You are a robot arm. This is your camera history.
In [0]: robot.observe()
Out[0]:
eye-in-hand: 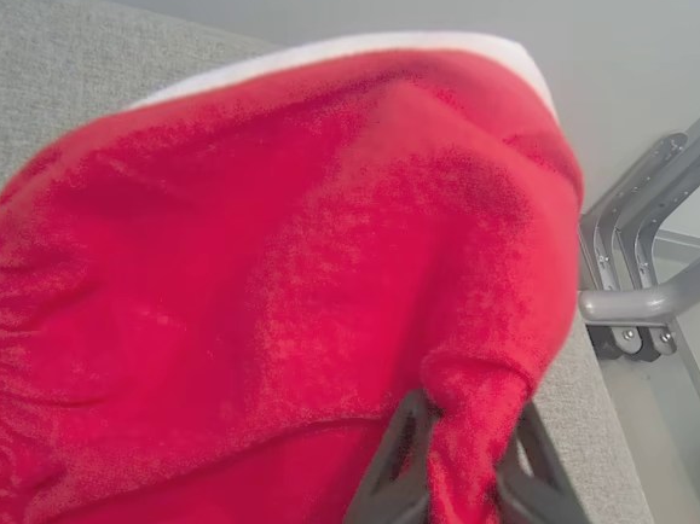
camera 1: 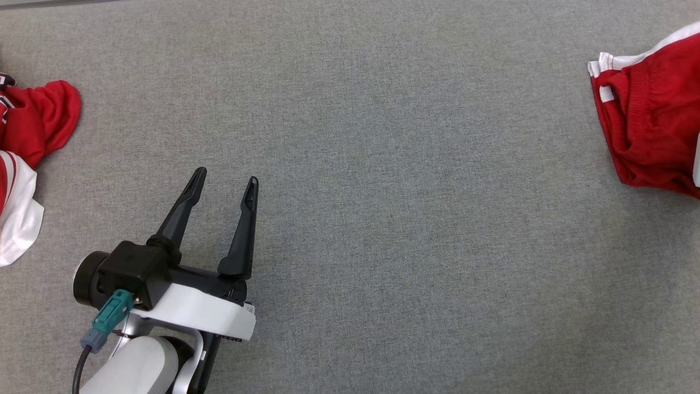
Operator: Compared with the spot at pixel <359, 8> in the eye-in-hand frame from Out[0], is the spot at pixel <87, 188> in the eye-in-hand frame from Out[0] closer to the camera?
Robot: yes
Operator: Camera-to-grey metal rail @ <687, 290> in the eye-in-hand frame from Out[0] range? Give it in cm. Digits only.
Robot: 67.6
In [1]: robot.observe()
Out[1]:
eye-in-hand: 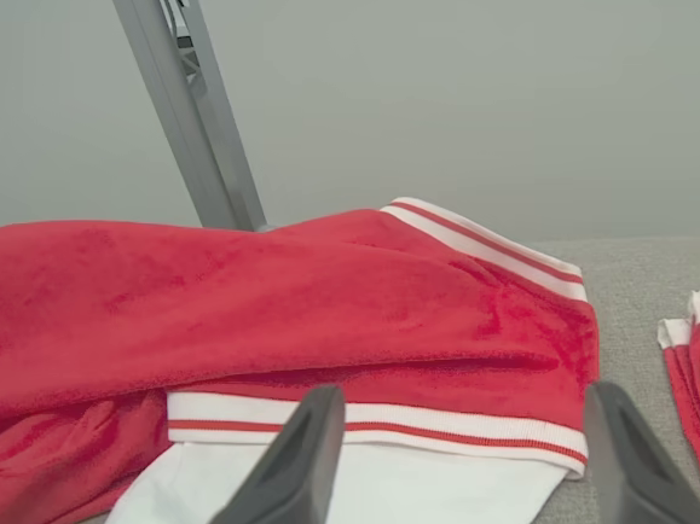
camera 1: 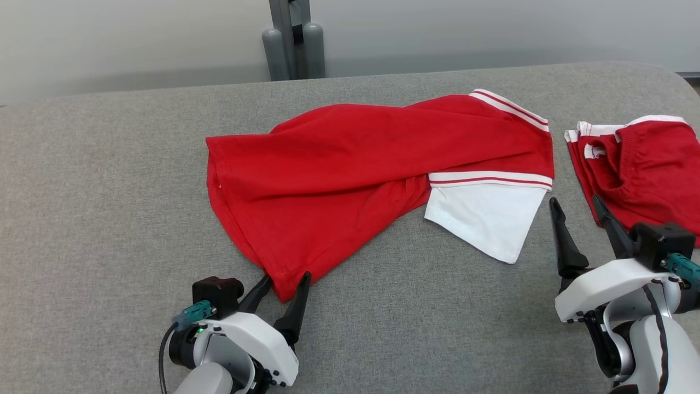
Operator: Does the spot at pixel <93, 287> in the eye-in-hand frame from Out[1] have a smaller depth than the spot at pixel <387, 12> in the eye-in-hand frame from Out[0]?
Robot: yes
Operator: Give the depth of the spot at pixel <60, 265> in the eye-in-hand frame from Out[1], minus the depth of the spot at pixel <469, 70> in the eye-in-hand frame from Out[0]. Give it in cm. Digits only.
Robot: 18.9
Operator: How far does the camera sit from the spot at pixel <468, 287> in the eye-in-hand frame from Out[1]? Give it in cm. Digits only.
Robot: 25.6
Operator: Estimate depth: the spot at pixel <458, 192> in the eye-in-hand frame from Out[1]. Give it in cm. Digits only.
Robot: 64.5
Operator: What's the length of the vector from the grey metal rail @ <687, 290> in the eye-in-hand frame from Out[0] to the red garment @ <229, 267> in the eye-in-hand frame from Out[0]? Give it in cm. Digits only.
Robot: 70.8
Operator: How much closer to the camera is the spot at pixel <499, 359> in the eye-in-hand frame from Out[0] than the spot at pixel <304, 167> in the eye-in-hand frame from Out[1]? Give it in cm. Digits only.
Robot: 59.5
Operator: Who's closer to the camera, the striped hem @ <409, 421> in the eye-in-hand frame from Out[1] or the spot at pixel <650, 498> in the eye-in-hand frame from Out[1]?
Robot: spot at pixel <650, 498> in the eye-in-hand frame from Out[1]
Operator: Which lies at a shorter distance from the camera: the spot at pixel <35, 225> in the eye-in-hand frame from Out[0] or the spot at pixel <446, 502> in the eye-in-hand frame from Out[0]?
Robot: spot at pixel <446, 502> in the eye-in-hand frame from Out[0]
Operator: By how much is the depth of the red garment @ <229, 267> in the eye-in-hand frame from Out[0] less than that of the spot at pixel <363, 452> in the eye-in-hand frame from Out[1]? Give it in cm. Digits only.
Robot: 11.0
